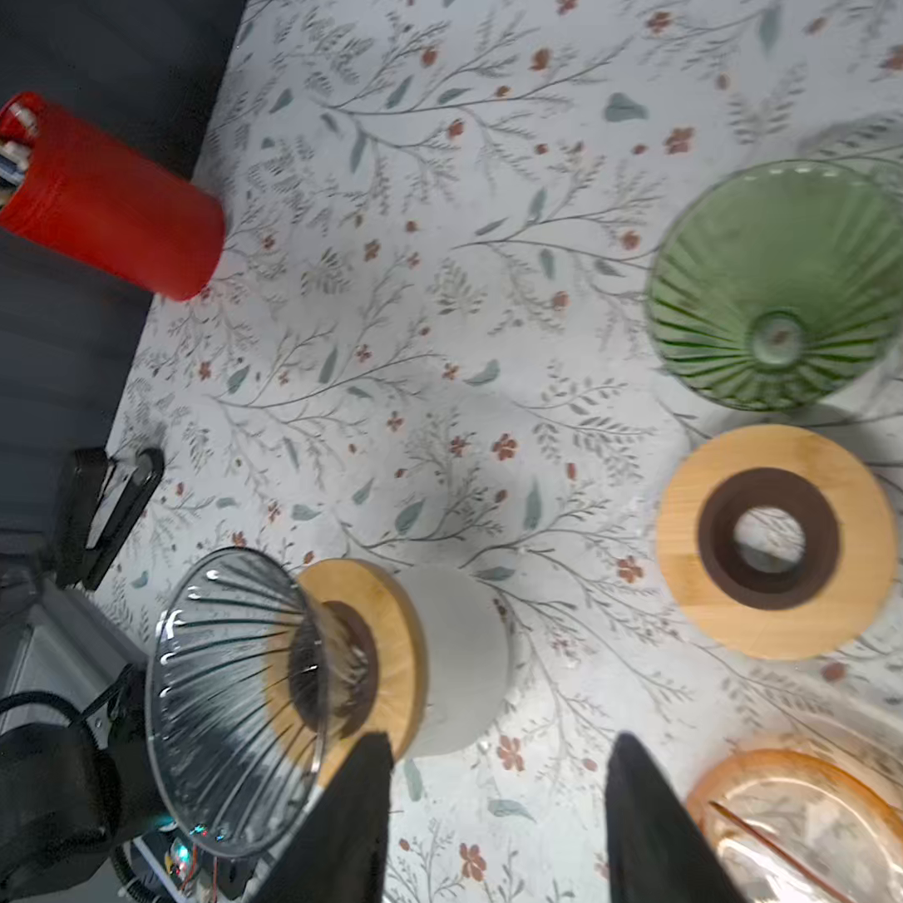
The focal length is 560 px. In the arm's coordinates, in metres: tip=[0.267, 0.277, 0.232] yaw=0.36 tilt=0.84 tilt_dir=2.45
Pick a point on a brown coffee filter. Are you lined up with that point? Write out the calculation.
Brown coffee filter: pixel (779, 614)
Spot straight below the gripper: (705, 645)
Error right in the picture ≈ 0.037 m
Error up in the picture ≈ 0.016 m
Picture right, in the arm's axes = (cos(yaw), sin(yaw)) = (cos(0.36), sin(0.36)) = (0.936, 0.352)
Picture up, in the arm's axes = (-sin(yaw), cos(yaw)) = (-0.352, 0.936)
Move = error right × picture right + error up × picture up = 0.037 × (0.936, 0.352) + 0.016 × (-0.352, 0.936) = (0.029, 0.028) m
New position = tip + move = (0.267, 0.277) + (0.029, 0.028) = (0.296, 0.305) m
Length of the move = √(0.029² + 0.028²) = 0.040 m
Lined up (within 0.02 m)? 0.040 ≥ 0.02, so no
